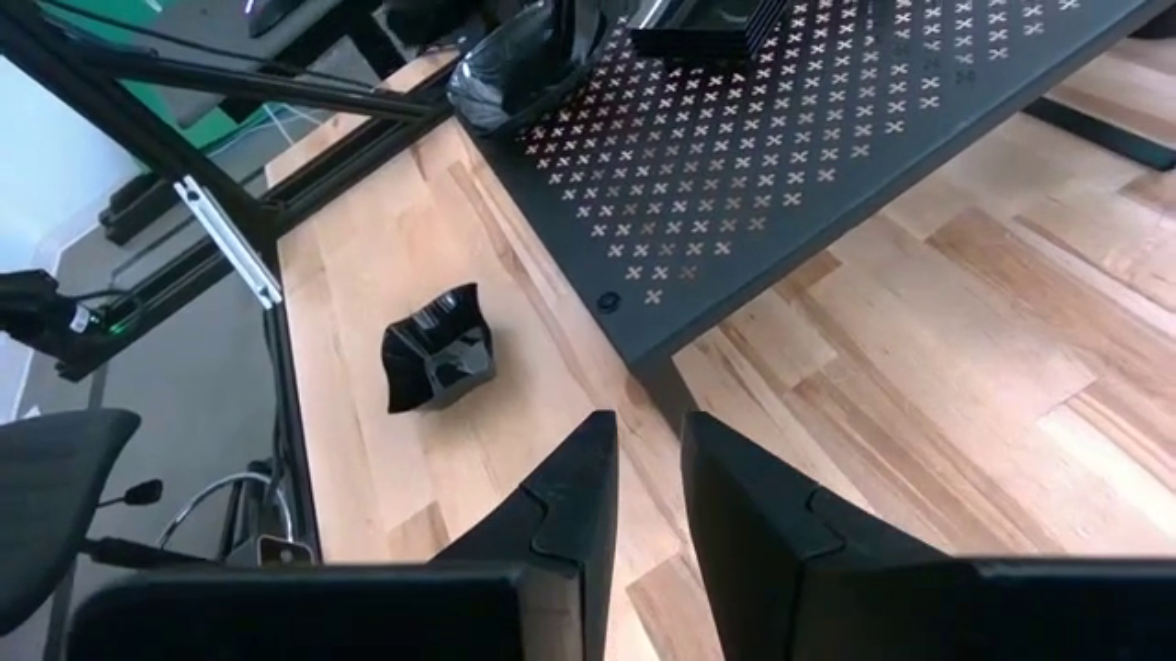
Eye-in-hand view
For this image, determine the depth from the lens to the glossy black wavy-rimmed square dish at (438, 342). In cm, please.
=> It's roughly 44.4 cm from the lens.
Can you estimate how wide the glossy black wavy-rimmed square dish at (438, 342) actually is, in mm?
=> The glossy black wavy-rimmed square dish at (438, 342): about 80 mm.
